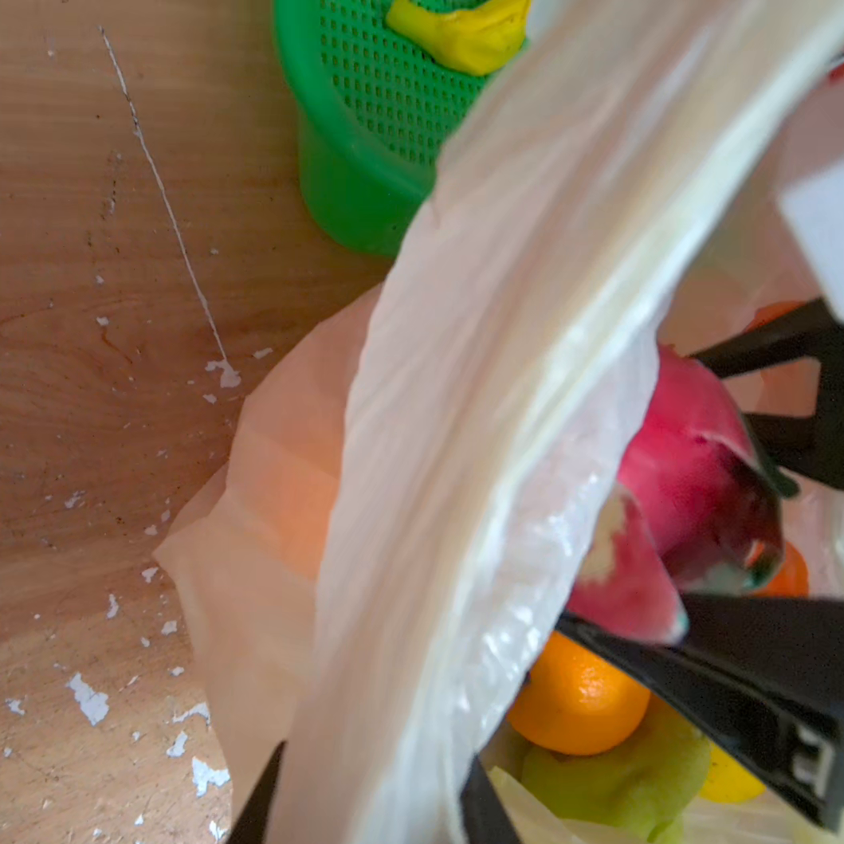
The off-center distance of the orange at 579,708 from the gripper centerline is 91 mm right.
The forward offset of the orange at 579,708 from the gripper's fingertips along the gripper's pointing direction is 98 mm.
The sideways correction needed to align the end effector with the green fruit at 632,788 is 112 mm right.
Looking through the camera, the green fruit at 632,788 is about 226 mm away.
